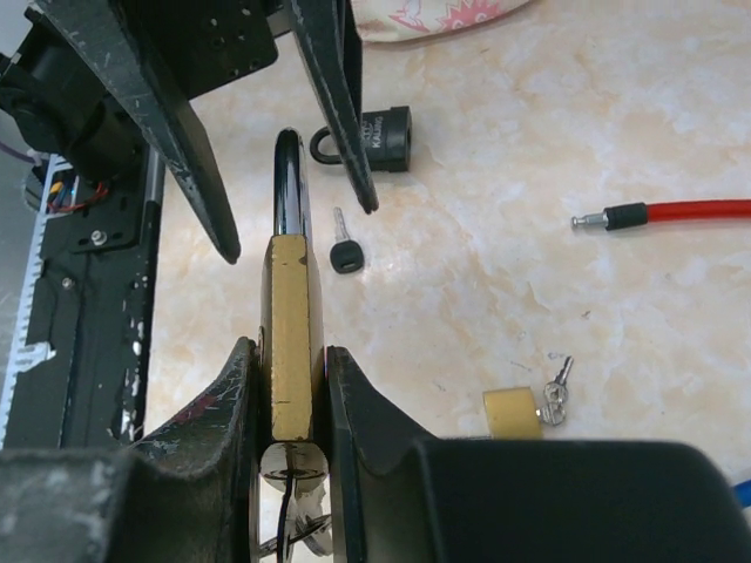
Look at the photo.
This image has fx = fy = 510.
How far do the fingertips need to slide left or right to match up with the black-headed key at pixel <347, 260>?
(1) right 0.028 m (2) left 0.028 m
(1) right 0.028 m
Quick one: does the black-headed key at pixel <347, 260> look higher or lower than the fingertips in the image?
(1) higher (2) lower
(1) higher
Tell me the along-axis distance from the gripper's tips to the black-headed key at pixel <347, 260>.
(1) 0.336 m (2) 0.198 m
(2) 0.198 m
